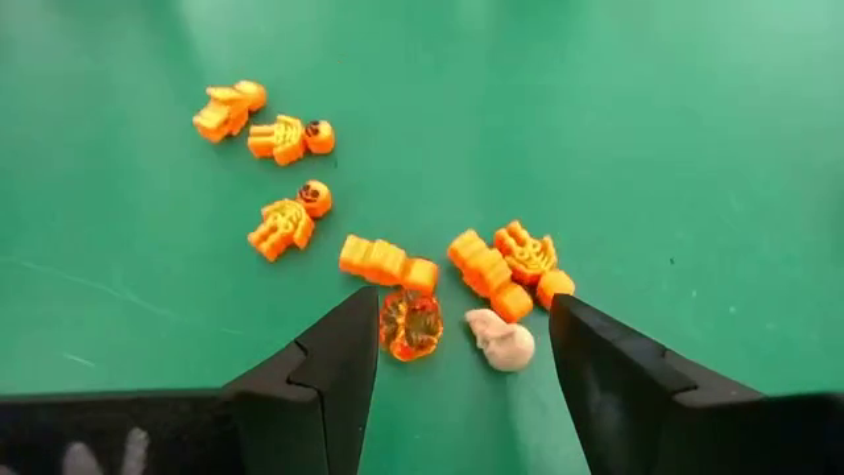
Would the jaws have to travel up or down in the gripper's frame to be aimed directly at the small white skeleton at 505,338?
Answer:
down
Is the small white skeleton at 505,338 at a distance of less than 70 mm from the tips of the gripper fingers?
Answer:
yes
